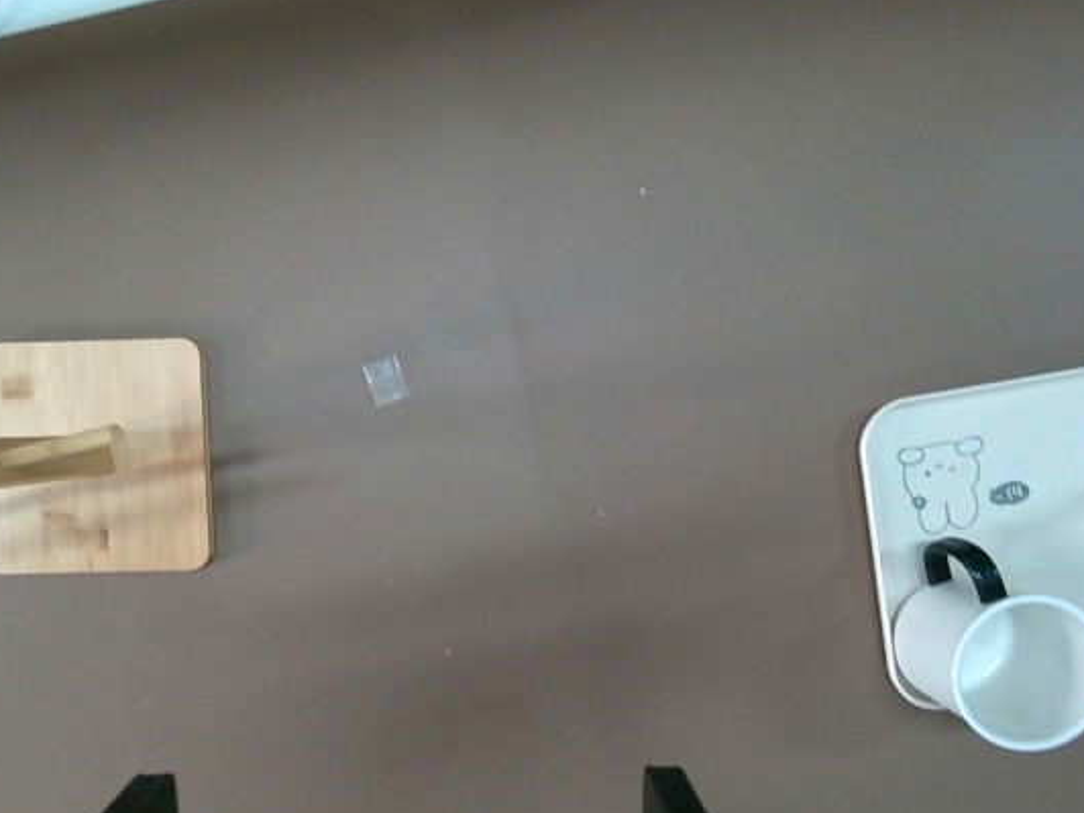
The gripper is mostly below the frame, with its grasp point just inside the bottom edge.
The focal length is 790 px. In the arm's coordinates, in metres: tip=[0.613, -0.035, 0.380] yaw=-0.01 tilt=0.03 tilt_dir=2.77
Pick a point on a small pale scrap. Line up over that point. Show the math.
Small pale scrap: at (384, 373)
Where the gripper would land: (466, 536)
Offset right in the image ≈ -0.054 m
Offset up in the image ≈ 0.112 m
Image right, in the arm's axes = (cos(yaw), sin(yaw)) = (cos(-0.01), sin(-0.01)) = (1.000, -0.010)
Image up, in the arm's axes = (-sin(yaw), cos(yaw)) = (0.010, 1.000)
Move = offset right × image right + offset up × image up = -0.054 × (1.000, -0.010) + 0.112 × (0.010, 1.000) = (-0.053, 0.113) m
New position = tip + move = (0.613, -0.035) + (-0.053, 0.113) = (0.560, 0.078) m
Length of the move = √((-0.053)² + 0.113²) = 0.125 m
Lined up before the move (within 0.02 m)? 0.125 ≥ 0.02, so no
